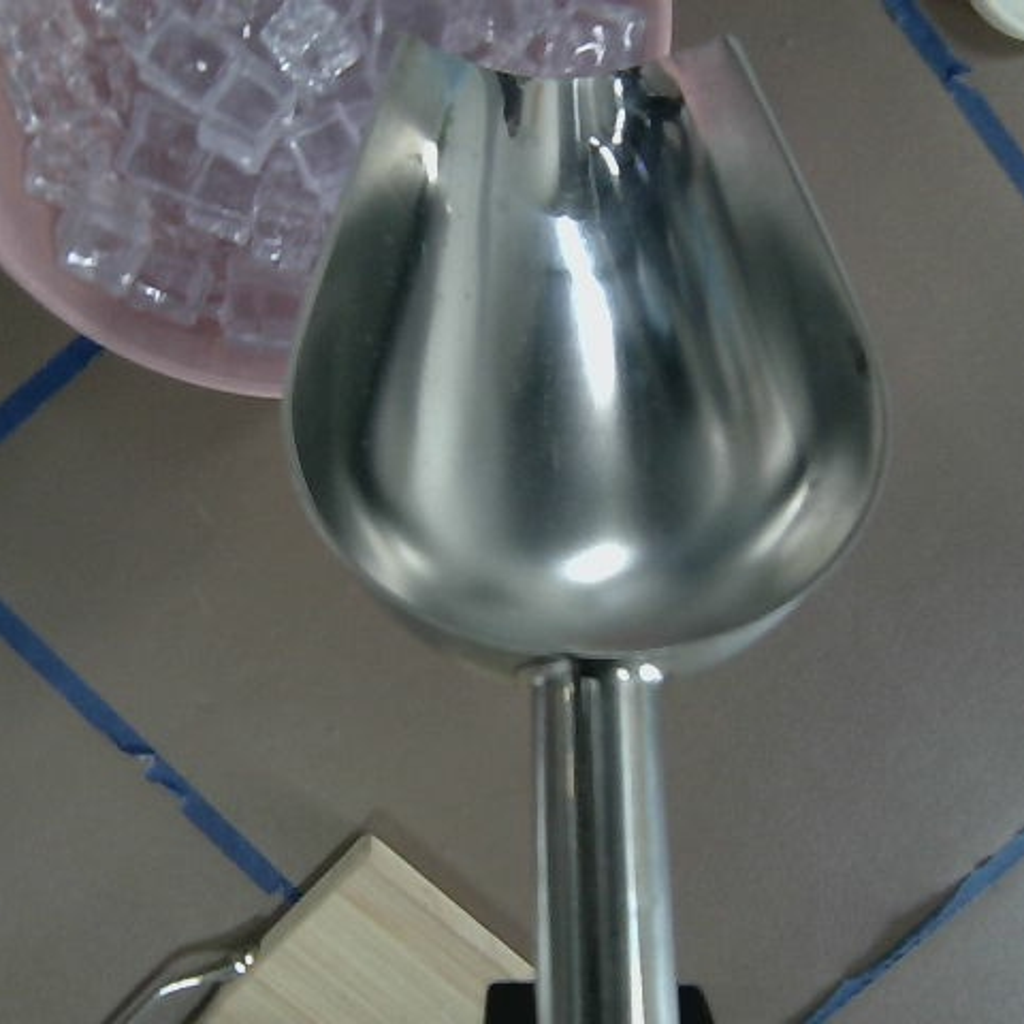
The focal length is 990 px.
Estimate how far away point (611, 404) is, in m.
0.138
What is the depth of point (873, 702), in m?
0.400
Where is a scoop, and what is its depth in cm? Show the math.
Location: (583, 410)
Opposite edges: (387, 601), (875, 381)
Span in pixels = sqrt((875 - 387)**2 + (601 - 381)**2) = 535 px
Physical span ~ 7.7 cm
Distance = focal length * physical span / span in pixels = 990 * 7.7 / 535 = 14.2 cm
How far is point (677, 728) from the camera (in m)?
0.394
